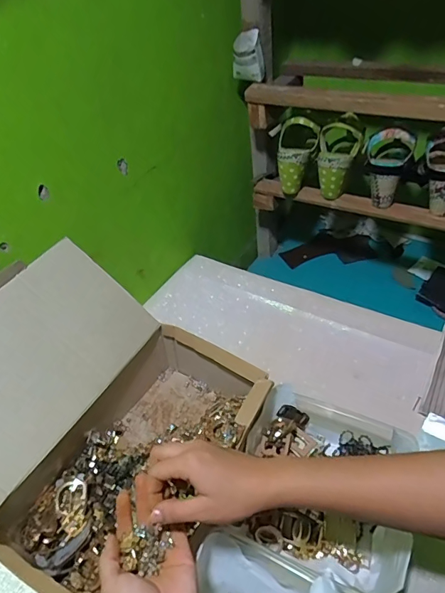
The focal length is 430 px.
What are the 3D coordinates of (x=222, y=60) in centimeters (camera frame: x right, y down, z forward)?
(0.1, -45.8, 82.9)

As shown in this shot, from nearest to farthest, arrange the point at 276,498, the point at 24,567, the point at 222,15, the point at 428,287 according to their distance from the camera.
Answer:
the point at 276,498
the point at 24,567
the point at 222,15
the point at 428,287

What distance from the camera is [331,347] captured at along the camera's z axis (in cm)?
71.4

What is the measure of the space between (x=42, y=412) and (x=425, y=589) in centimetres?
48.6

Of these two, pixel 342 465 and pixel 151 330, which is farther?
pixel 151 330

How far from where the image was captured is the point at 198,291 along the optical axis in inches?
33.82

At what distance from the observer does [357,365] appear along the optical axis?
2.255 ft

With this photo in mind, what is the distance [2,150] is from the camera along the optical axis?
0.511 m

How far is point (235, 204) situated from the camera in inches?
42.14

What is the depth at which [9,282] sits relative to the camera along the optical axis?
569mm

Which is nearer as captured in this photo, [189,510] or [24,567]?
[189,510]

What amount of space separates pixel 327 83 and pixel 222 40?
0.241 meters

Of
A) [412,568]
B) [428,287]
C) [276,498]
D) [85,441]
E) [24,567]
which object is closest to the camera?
[276,498]

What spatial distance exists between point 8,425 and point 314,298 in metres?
0.537

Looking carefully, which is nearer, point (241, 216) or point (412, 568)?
point (412, 568)

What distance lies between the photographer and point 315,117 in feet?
2.684

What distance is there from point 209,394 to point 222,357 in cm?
9.3

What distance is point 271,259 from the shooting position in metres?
1.125

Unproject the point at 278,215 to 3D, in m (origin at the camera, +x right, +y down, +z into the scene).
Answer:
(0.162, -0.234, 1.237)

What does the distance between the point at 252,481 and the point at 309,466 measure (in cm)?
5.3

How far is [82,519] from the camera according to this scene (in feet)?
1.700

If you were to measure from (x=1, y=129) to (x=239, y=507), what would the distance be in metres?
0.488

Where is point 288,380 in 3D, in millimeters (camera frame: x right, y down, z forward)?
(106, 134, 685)
